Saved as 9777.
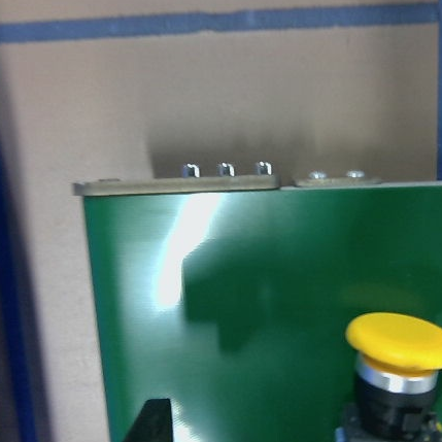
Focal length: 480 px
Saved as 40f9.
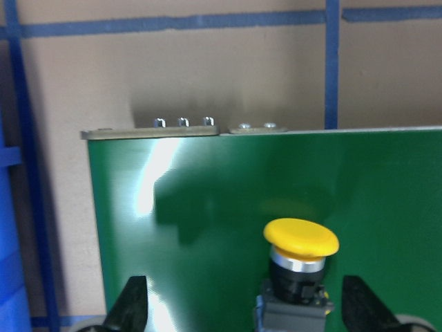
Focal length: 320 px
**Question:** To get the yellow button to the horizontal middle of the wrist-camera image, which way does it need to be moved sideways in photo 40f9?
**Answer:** left

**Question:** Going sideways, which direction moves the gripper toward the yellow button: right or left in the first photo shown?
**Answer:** right

